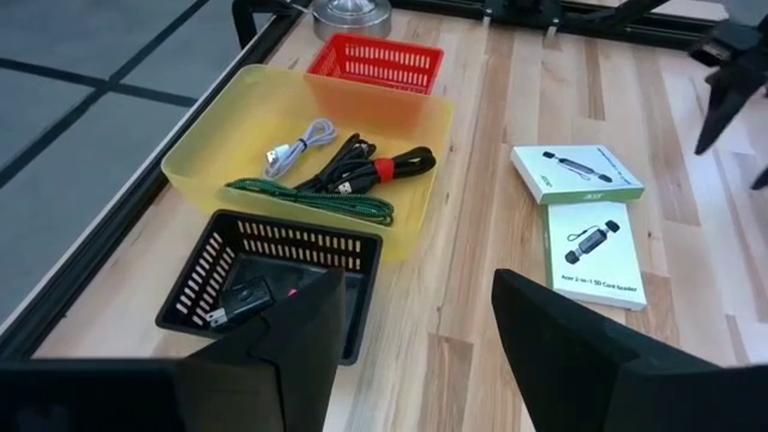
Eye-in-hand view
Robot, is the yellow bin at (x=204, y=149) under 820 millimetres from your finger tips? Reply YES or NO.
YES
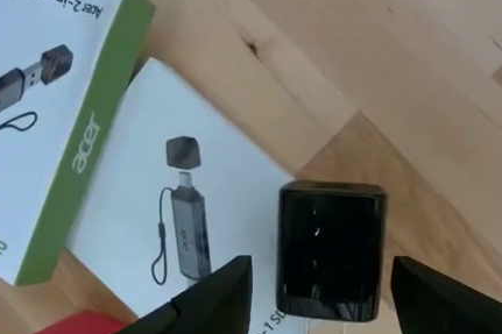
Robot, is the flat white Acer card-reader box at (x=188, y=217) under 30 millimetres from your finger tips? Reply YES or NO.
NO
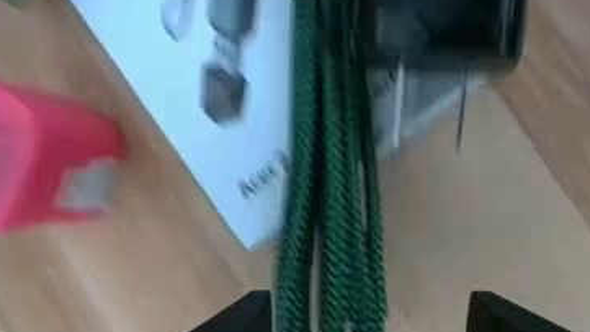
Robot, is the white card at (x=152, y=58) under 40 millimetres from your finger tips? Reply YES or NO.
NO
